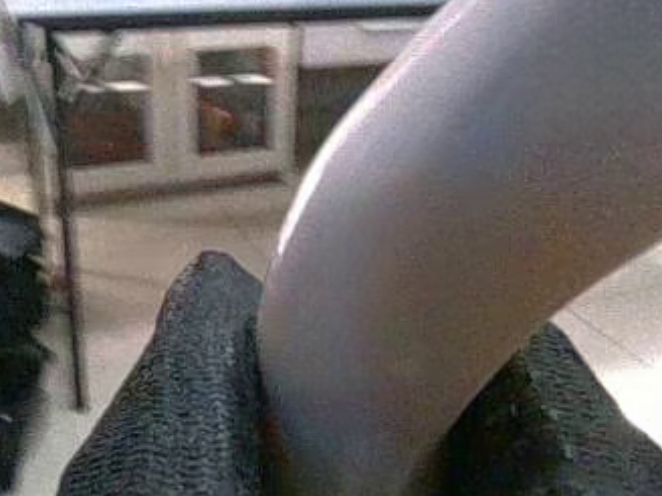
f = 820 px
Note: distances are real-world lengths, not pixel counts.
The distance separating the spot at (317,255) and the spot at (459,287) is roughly 1 cm.
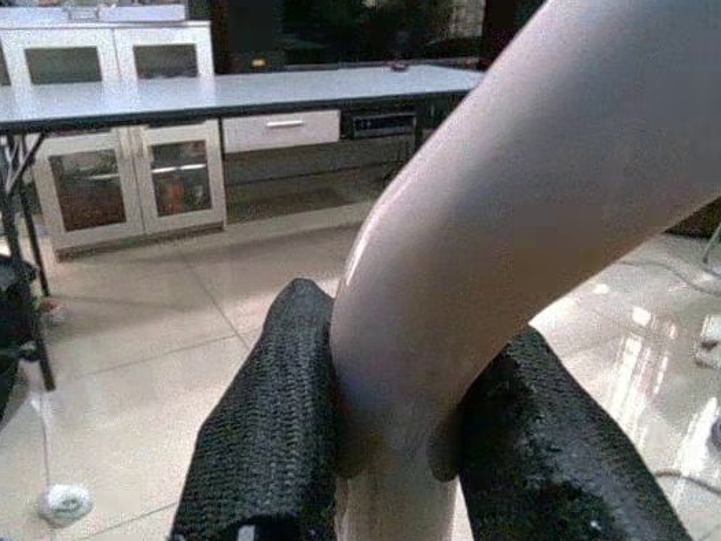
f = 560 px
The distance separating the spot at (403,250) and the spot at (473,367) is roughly 2 cm.
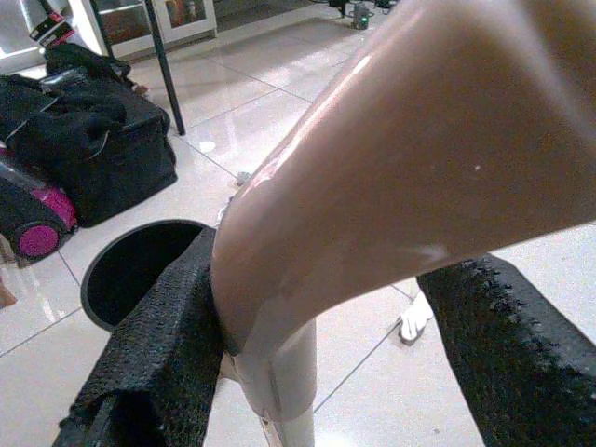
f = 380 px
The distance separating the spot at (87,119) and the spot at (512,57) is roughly 105 cm.
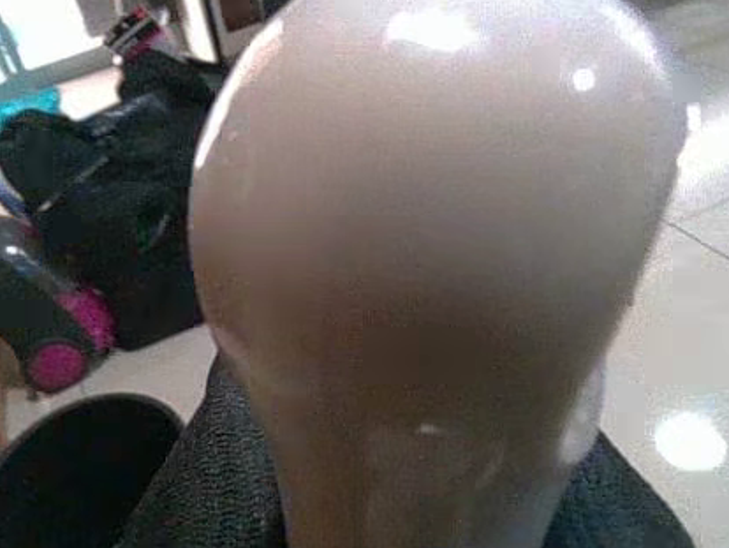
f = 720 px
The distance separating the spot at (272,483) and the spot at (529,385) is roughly 2 cm.
